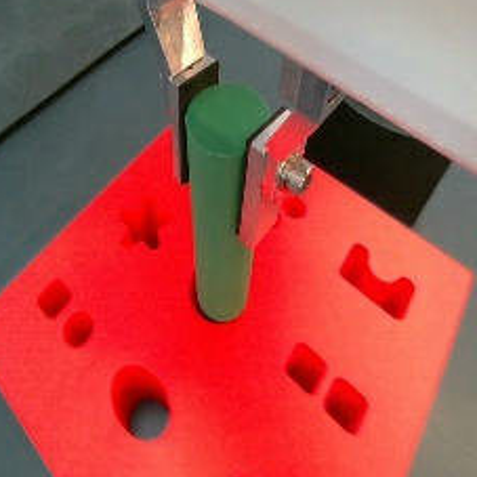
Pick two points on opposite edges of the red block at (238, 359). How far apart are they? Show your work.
True size: about 24.9 cm
Edges: (13, 284), (425, 421)
Size in pixels = sqrt((425 - 13)^2 + (421 - 284)^2) = 434 px
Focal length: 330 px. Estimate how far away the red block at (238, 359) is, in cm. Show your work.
Depth = focal length * true size / size in pixels = 330 * 24.9 / 434 = 18.9 cm
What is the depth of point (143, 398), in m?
0.220
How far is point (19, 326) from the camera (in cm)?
20.0
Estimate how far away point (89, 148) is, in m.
0.339
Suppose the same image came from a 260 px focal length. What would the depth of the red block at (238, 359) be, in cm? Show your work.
Depth = focal length * true size / size in pixels = 260 * 24.9 / 434 = 14.9 cm
